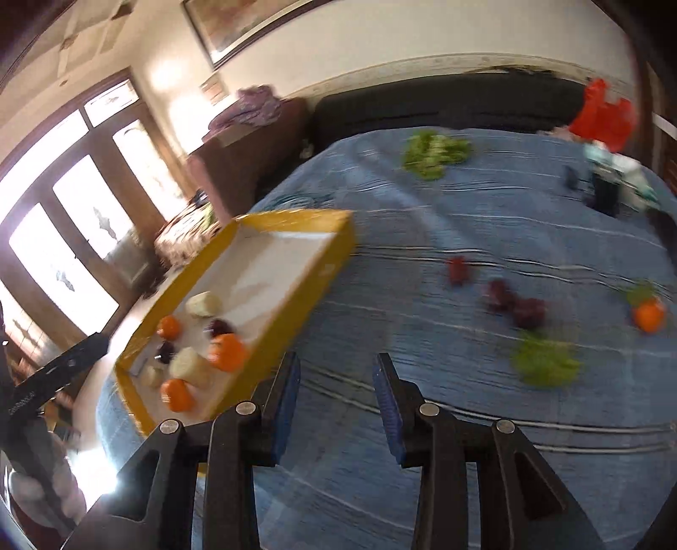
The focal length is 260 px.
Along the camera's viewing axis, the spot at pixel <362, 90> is 1.2 m out.
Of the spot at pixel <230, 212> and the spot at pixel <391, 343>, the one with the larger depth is the spot at pixel <230, 212>.
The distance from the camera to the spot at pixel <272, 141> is 1.4 m.
